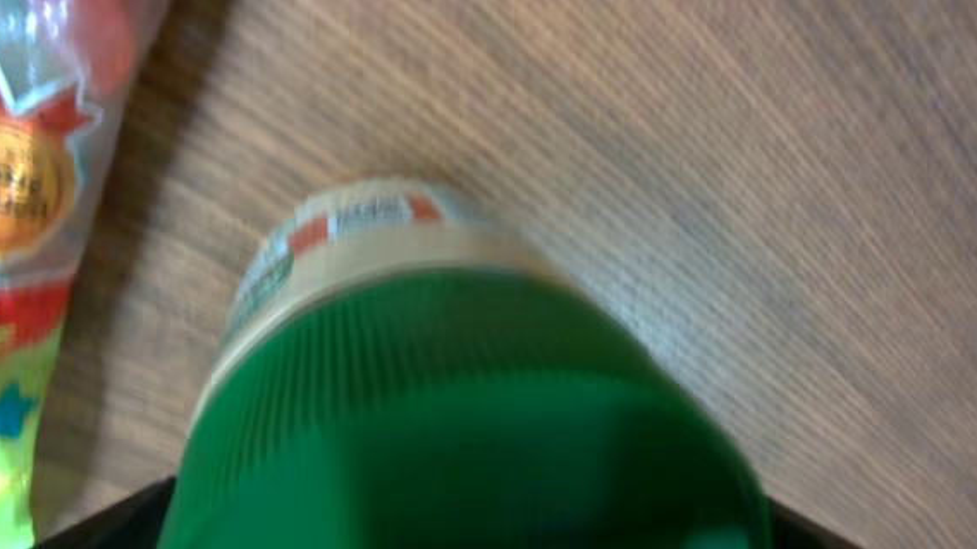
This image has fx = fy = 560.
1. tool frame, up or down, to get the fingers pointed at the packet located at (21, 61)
It's up in the gripper's frame.
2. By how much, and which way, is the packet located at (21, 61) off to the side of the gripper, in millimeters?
Maybe 60 mm to the left.
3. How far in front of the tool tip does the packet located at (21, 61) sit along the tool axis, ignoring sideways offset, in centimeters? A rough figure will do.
I'd say 1 cm.
